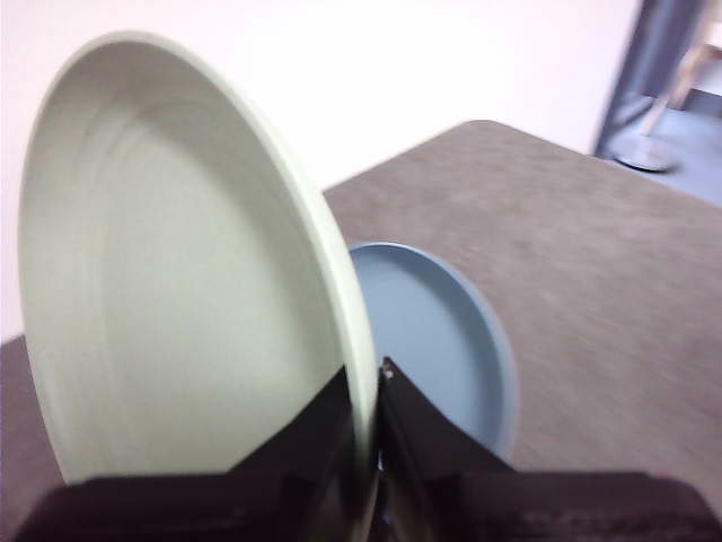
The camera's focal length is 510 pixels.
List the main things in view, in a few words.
Two plates, dark gripper fingers, grey-brown tabletop
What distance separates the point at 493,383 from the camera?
~326 mm.
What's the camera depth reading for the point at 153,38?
~148 mm.
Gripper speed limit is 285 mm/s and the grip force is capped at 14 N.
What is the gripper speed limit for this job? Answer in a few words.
285 mm/s
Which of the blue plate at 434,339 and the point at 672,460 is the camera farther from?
The point at 672,460.
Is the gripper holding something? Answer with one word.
Yes
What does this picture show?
A dark gripper holds a pale green plate up on its edge, with a blue plate behind it on a grey-brown table.
